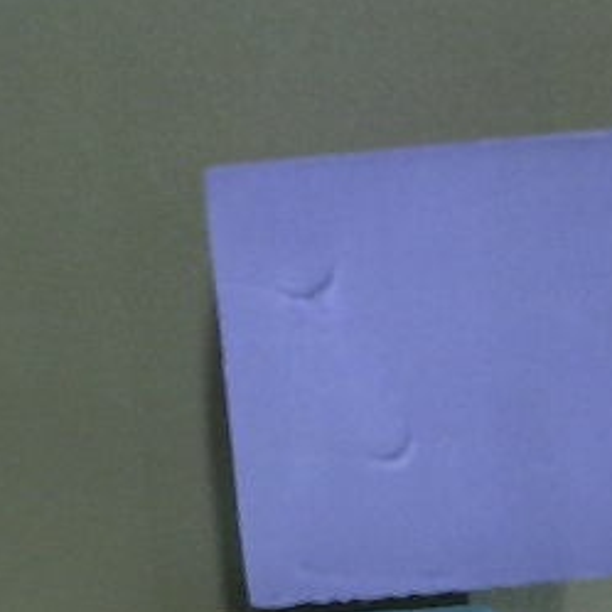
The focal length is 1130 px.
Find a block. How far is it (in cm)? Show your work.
Pixel: (448, 315)
Opposite edges: (433, 145), (474, 588)
Size in the image = sqrt((474 - 433)**2 + (588 - 145)**2) = 445 px
True size ~ 6.0 cm
Distance = focal length * true size / size in the image = 1130 * 6.0 / 445 = 15.2 cm
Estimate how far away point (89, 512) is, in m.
0.216
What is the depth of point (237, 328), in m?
0.152
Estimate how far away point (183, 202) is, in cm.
21.0
